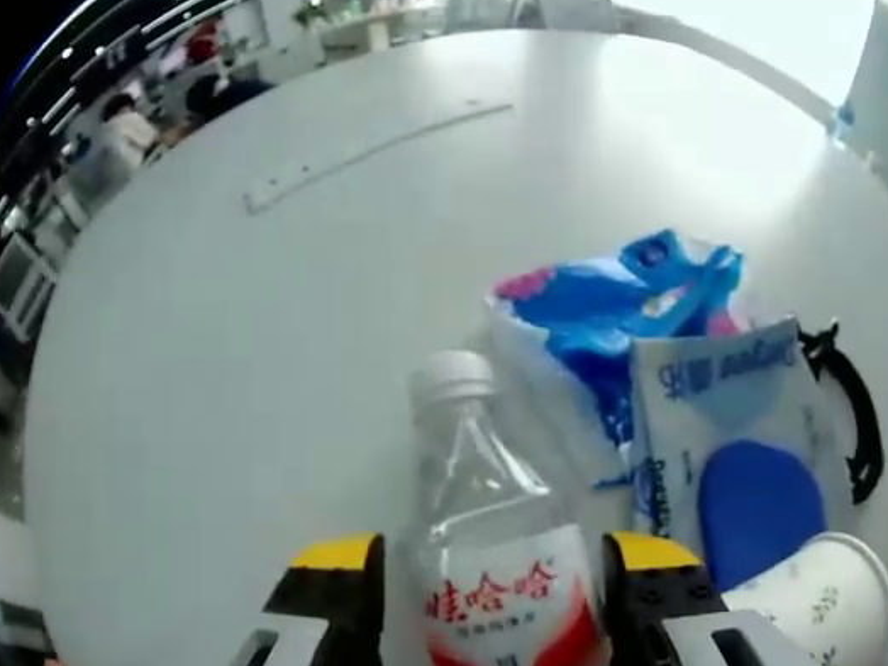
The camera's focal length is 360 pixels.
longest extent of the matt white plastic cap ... 2.8 cm
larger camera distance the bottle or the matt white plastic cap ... the matt white plastic cap
